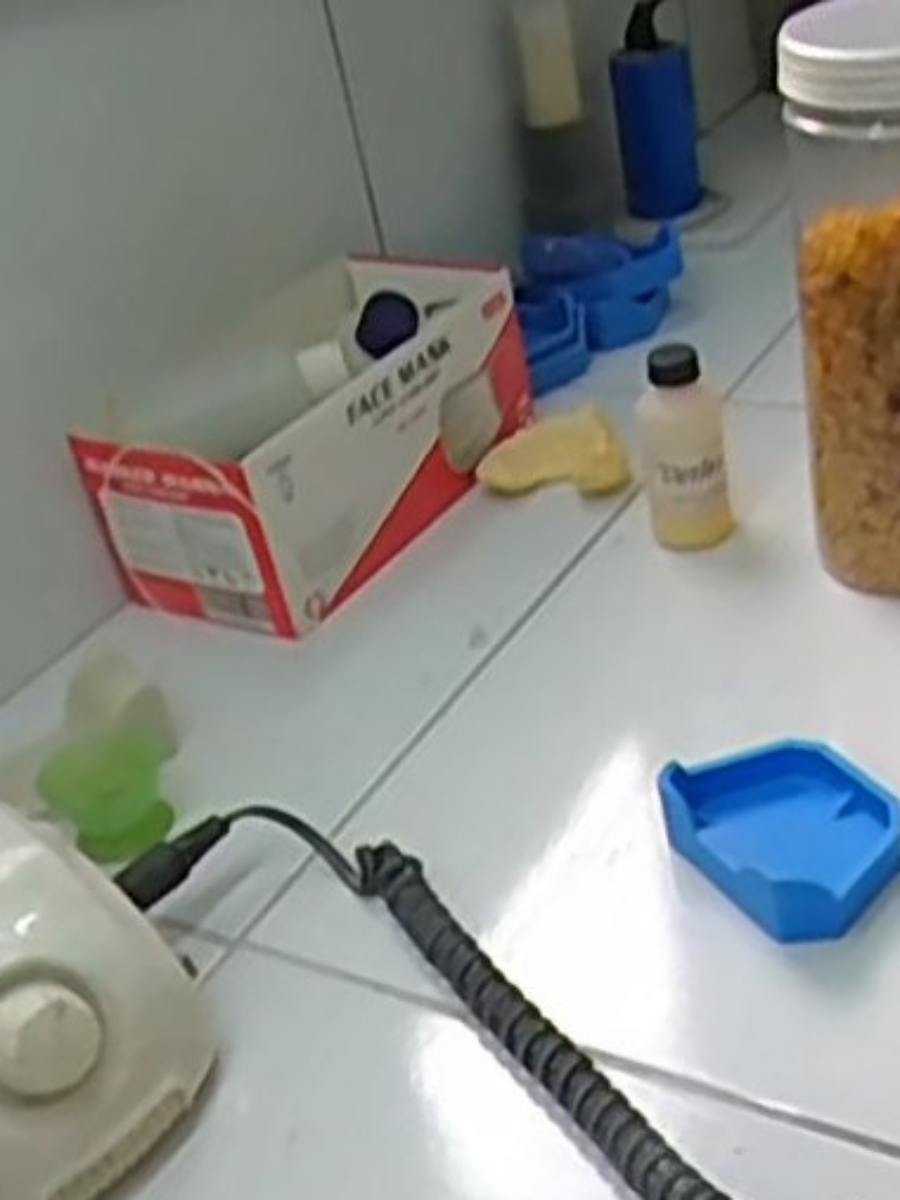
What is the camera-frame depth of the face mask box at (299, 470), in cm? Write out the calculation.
Edges: (116, 573), (516, 315)
Actual size across the line of sight: about 22.1 cm
Apparent size = sqrt((516 - 116)^2 + (573 - 315)^2) = 476 px
Focal length: about 1510 px
Distance = focal length * actual size / apparent size = 1510 * 22.1 / 476 = 70.1 cm
